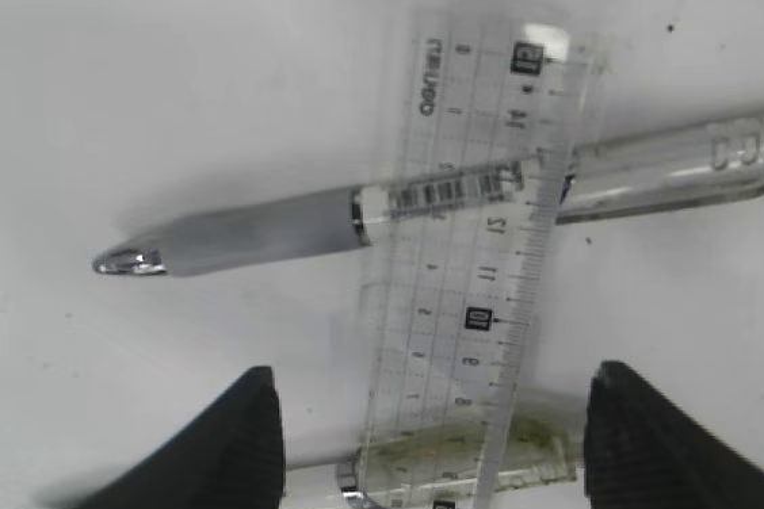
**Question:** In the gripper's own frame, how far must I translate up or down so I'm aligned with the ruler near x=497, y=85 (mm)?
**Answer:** 50 up

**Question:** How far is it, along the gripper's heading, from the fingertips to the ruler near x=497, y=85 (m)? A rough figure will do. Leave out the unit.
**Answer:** 0.02

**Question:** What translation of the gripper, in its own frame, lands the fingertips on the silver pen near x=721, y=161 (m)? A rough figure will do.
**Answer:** 0.05 to the right, then 0.04 up, then 0.01 forward

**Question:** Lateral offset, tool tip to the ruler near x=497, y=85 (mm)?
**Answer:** 13 to the right

